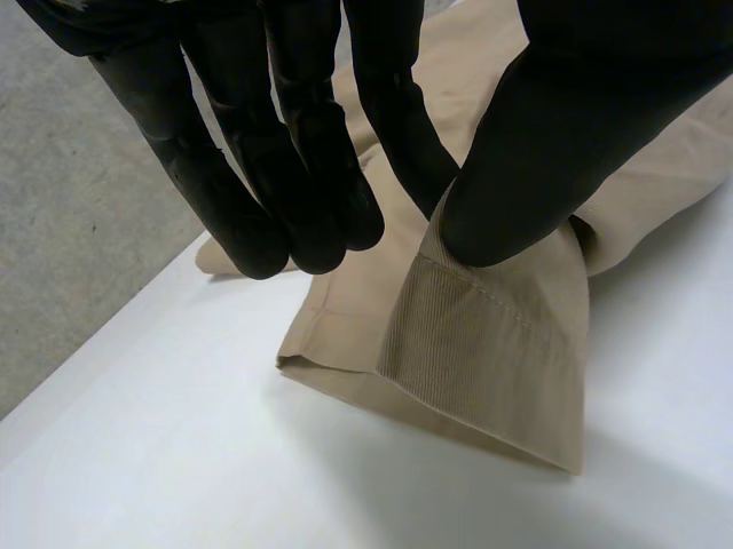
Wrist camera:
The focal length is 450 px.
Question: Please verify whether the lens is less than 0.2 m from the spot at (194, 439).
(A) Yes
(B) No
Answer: (B) No

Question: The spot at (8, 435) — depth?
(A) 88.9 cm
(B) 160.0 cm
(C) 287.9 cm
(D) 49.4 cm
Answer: (D) 49.4 cm

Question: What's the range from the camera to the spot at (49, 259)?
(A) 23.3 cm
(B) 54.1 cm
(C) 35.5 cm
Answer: (B) 54.1 cm

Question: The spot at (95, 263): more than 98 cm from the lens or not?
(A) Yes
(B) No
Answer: (B) No

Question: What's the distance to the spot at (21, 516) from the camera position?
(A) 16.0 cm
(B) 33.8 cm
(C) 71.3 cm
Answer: (B) 33.8 cm

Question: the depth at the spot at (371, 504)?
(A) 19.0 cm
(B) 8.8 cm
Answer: (A) 19.0 cm

